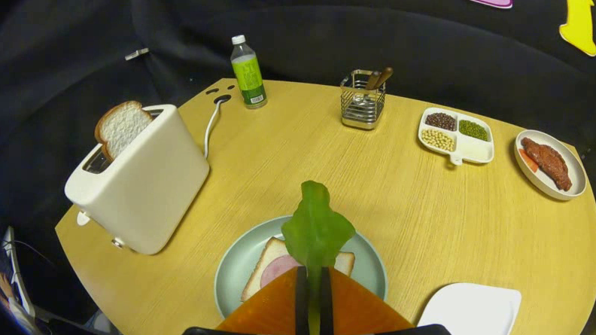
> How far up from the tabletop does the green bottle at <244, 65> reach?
0.204 m
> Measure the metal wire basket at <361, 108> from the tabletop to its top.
0.103 m
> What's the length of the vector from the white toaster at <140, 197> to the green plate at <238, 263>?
0.164 m
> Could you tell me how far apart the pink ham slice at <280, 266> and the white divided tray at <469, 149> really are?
0.399 m
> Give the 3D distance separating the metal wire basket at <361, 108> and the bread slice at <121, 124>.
0.424 m
